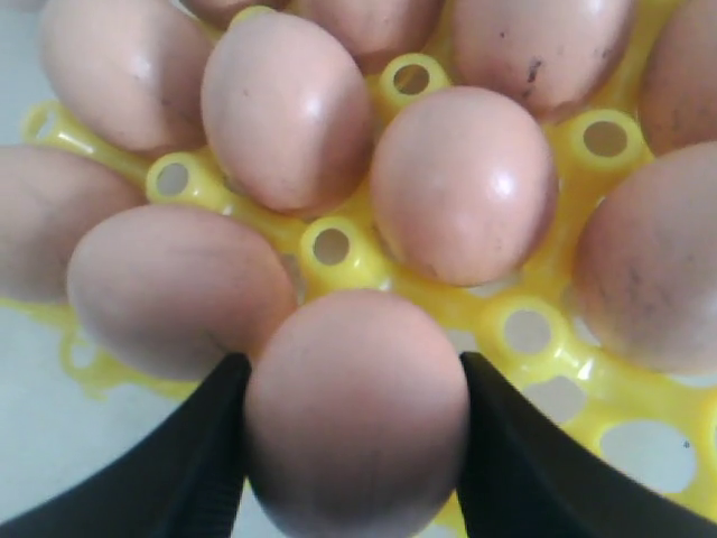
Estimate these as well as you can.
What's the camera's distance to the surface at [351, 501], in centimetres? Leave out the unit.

8.7

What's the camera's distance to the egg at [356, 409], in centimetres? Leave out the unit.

8.7

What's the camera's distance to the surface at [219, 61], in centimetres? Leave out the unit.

13.5

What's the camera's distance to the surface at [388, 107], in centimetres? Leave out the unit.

15.2

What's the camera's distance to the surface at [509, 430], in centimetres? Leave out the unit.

8.7

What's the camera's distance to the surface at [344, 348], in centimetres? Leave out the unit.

9.2

